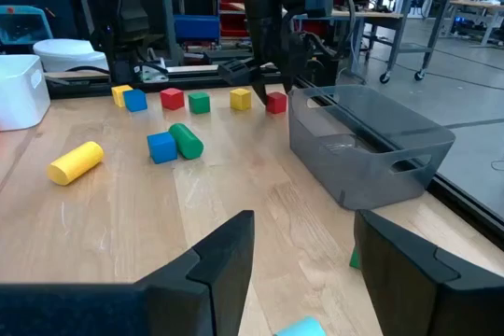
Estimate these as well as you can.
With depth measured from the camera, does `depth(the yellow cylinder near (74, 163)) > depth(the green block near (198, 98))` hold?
No.
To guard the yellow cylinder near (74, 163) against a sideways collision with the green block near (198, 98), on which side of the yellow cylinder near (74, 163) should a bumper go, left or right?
Right.
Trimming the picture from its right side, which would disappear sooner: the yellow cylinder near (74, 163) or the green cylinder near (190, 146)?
The green cylinder.
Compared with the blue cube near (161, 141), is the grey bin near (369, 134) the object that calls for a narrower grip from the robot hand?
No.
